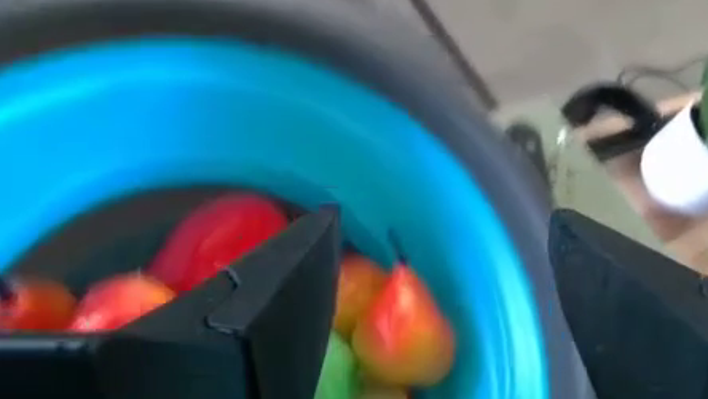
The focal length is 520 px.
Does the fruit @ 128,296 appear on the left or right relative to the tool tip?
Left.

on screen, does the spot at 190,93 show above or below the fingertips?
Above.

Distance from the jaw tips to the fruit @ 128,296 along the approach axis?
0.025 m.

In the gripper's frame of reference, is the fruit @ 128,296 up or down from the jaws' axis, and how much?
Down 0.033 m.

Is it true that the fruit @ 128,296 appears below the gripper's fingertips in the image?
Yes.

